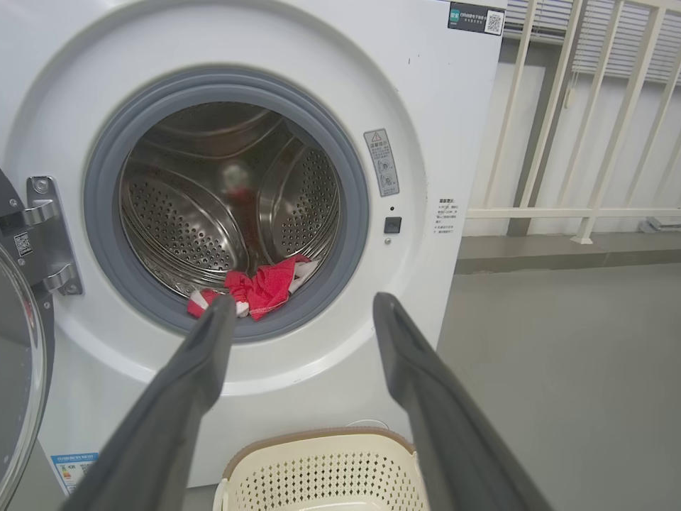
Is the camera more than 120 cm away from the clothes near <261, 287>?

no

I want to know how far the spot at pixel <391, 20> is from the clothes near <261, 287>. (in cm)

That's roughly 37.8 cm.

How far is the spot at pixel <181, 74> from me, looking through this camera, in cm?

Depth: 35.1 cm.

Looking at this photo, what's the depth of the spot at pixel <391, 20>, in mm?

About 370 mm.

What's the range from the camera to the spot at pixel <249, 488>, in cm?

Roughly 50.8 cm.

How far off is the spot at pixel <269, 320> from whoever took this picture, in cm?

About 48.7 cm.

